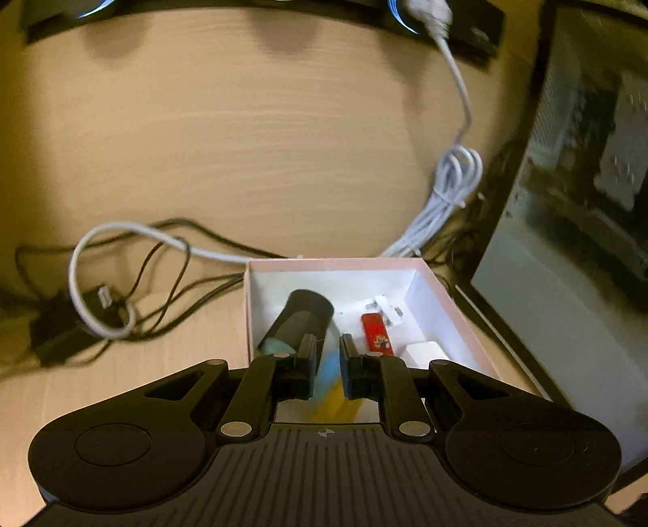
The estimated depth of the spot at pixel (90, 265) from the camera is 264 mm.
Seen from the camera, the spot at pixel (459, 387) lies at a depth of 72 mm.
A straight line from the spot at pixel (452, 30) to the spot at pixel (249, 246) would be 325 mm long.
